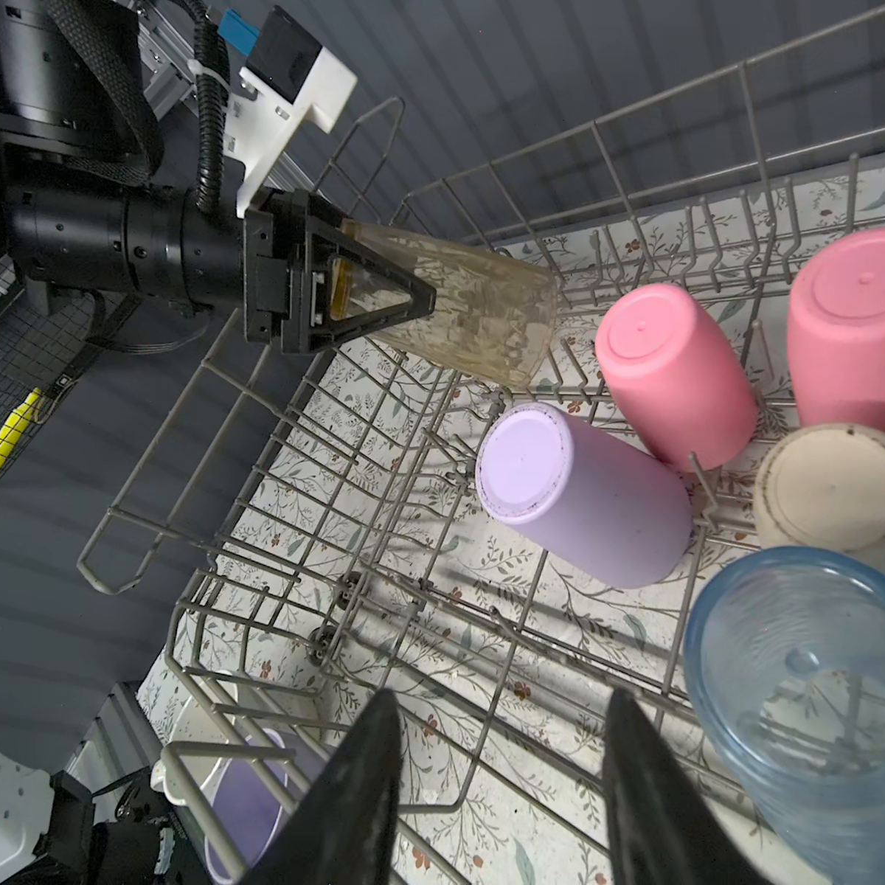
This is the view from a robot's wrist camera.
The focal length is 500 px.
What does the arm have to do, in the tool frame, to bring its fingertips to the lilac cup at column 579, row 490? 4 cm right, then 4 cm down, then 14 cm forward.
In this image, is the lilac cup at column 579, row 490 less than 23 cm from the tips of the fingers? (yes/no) Yes.
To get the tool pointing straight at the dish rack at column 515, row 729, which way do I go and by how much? 1 cm right, then 22 cm down.
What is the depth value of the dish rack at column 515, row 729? 33 cm.
